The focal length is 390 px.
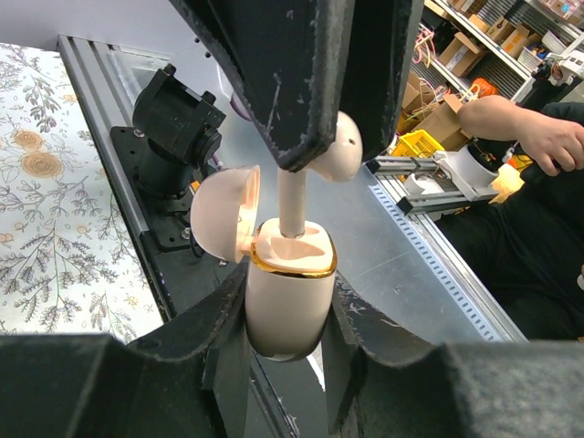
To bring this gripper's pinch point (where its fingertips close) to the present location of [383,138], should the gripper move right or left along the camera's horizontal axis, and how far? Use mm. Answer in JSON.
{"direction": "right", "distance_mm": 23}

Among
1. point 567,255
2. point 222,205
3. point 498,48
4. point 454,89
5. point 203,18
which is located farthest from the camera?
point 454,89

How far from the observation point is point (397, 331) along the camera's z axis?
0.274ft

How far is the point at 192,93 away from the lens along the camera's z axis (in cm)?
39.6

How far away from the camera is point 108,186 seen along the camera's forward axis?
1.516 ft

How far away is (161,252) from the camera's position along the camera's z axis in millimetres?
436

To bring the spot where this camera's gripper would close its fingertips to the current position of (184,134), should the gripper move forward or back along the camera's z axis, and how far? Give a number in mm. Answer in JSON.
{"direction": "forward", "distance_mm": 250}

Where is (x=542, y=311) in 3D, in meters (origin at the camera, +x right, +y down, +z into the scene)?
(0.578, 0.214, 0.895)

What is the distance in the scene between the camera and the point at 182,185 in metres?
0.477

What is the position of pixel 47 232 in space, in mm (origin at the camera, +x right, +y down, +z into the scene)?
(-244, 13, 388)

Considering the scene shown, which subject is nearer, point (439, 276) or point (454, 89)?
point (439, 276)

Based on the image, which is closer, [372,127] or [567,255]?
[372,127]

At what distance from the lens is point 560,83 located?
34.45 inches

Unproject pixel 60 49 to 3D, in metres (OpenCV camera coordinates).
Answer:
(-0.350, -0.256, 0.590)

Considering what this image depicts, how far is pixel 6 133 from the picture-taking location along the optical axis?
438mm

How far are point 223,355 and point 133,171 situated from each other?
1.485ft

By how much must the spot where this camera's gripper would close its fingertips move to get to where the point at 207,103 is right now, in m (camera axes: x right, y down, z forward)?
(-0.082, -0.135, 0.242)

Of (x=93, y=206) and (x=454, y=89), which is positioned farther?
(x=454, y=89)

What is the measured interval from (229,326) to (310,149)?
0.140 feet

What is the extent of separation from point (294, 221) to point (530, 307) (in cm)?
99.6

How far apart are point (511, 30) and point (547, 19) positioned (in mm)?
290

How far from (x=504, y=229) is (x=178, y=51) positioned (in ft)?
2.809

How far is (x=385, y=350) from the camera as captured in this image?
0.233 feet

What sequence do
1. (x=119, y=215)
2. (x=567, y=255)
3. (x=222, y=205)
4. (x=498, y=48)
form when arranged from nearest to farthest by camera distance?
(x=222, y=205)
(x=119, y=215)
(x=567, y=255)
(x=498, y=48)

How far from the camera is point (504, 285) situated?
965 mm

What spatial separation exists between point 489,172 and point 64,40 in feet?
2.970

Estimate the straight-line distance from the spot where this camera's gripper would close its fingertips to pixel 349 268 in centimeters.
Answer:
44.2
